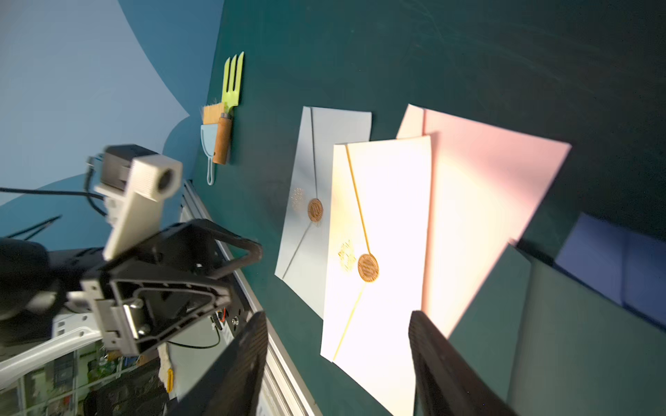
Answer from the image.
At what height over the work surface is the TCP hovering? 4.8 inches
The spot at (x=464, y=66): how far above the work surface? 0.0 inches
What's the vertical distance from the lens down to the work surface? 7.6 inches
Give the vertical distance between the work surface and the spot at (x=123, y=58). 5.5 inches
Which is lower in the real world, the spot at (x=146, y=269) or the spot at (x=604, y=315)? the spot at (x=604, y=315)
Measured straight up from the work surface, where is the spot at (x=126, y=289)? 6.6 inches
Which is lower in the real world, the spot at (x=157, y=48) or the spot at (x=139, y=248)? the spot at (x=157, y=48)
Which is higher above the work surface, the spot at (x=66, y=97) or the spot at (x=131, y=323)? the spot at (x=66, y=97)
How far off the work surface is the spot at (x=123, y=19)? 5.7 inches
